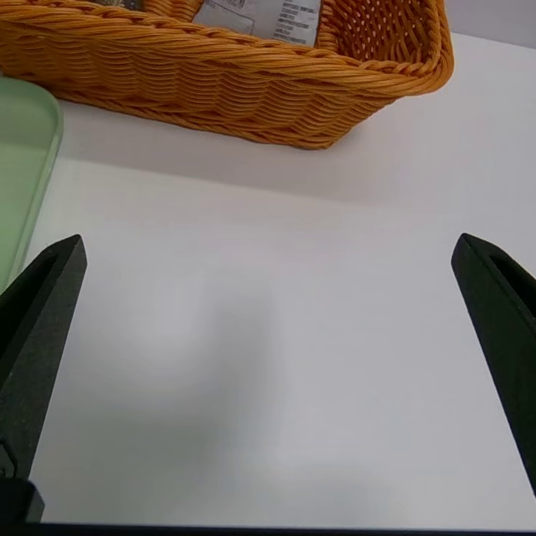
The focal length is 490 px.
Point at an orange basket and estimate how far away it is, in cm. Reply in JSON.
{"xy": [150, 65], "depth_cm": 26.2}
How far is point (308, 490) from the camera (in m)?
0.217
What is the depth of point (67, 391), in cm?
22.2
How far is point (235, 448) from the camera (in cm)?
22.1
